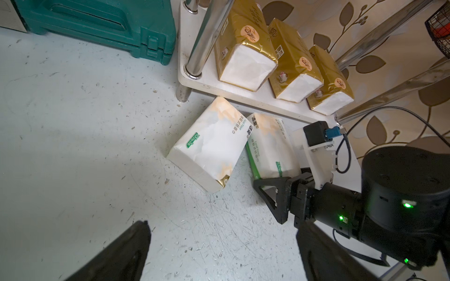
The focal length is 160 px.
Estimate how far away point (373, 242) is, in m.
0.177
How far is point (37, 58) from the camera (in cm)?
20.9
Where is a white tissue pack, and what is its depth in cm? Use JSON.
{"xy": [270, 143], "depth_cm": 29.5}
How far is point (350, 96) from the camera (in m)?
0.377
